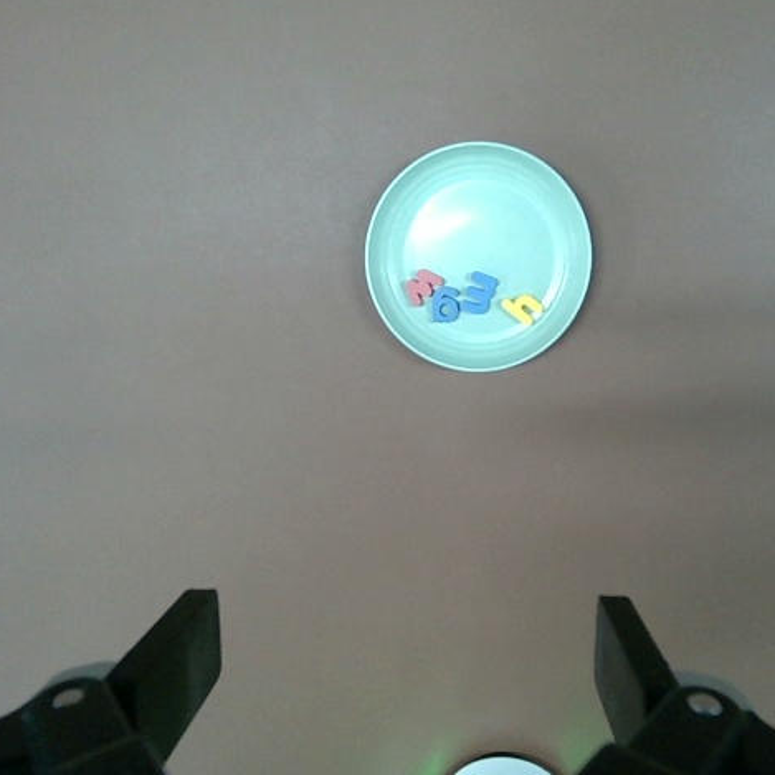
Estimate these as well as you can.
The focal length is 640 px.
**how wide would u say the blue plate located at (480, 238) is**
19.8 centimeters

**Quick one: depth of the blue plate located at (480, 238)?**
57.9 centimeters

